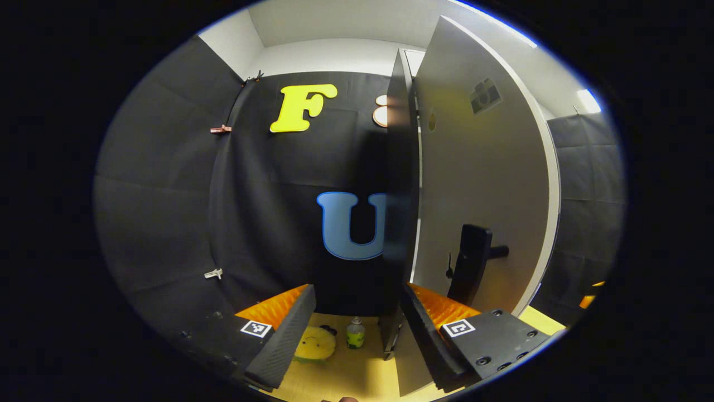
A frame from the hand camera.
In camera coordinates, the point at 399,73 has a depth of 340 mm.
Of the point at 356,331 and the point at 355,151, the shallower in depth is the point at 356,331.
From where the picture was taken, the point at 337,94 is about 690 mm away.
